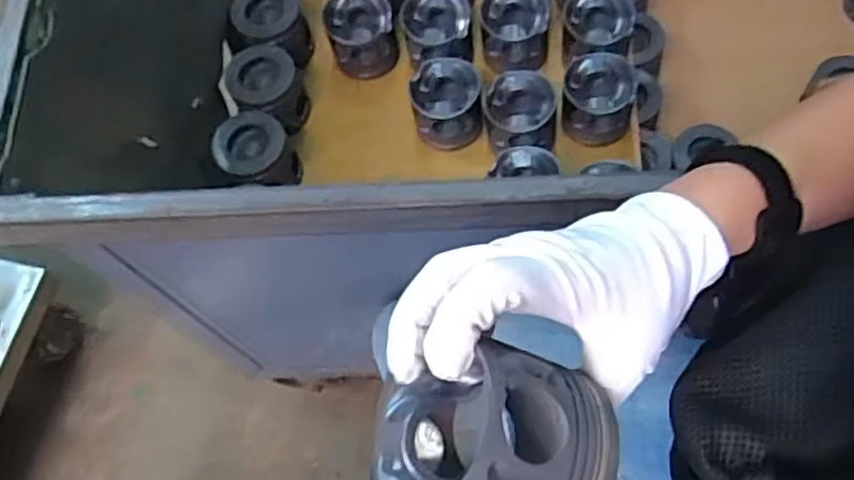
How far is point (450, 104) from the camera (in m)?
0.87
